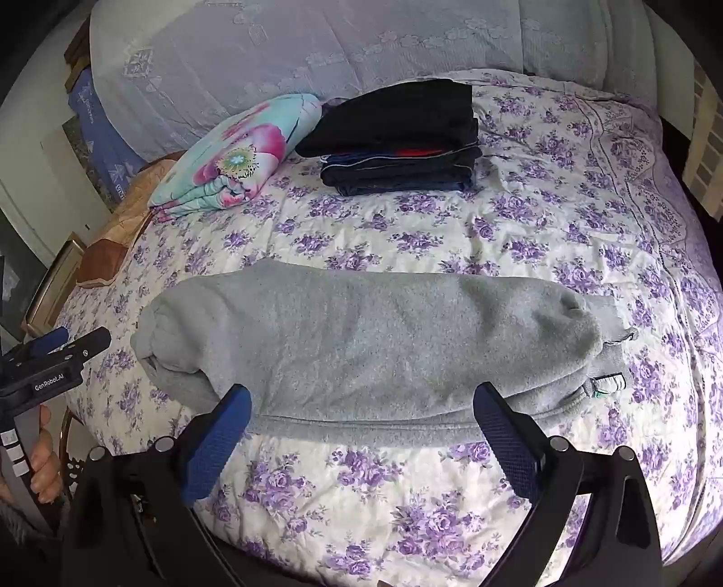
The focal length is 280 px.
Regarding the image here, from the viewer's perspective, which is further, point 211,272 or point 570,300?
point 211,272

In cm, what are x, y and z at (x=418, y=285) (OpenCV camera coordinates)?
(6.0, -2.4, 29.7)

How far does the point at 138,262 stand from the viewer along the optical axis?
0.536 meters

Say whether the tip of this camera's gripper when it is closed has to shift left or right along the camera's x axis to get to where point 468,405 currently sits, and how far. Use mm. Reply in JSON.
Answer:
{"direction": "right", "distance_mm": 89}

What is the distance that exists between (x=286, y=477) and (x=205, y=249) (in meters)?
0.427

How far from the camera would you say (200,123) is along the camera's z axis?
729 mm

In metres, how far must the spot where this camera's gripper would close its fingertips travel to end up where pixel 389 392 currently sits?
0.132

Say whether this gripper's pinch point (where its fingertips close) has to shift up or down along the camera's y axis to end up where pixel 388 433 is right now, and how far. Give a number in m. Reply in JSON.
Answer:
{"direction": "down", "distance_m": 0.075}

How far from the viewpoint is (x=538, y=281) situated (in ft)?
0.813

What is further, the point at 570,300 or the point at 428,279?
the point at 428,279

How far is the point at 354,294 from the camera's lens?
31.6 centimetres

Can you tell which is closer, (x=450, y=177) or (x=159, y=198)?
(x=450, y=177)

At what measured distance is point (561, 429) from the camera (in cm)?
20.0

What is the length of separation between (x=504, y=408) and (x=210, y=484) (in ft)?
0.354

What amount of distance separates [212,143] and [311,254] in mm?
545

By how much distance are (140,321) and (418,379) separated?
0.427m

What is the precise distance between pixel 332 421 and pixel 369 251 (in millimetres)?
229

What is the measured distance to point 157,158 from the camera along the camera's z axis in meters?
0.842

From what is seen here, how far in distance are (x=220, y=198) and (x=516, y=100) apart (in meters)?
0.700

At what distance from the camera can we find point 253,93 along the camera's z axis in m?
0.632

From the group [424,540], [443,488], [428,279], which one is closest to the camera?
[424,540]

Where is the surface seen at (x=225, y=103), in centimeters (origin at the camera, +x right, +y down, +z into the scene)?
(-46.4, -68.7, 66.3)

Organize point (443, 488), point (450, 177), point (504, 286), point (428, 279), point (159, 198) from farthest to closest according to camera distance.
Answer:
point (159, 198)
point (450, 177)
point (428, 279)
point (504, 286)
point (443, 488)

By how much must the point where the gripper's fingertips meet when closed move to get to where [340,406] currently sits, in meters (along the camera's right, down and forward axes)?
(-0.023, 0.056, 0.120)

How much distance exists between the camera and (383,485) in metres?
0.214

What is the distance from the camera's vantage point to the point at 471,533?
169 millimetres

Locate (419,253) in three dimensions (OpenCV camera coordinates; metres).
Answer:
(0.072, -0.070, 0.351)
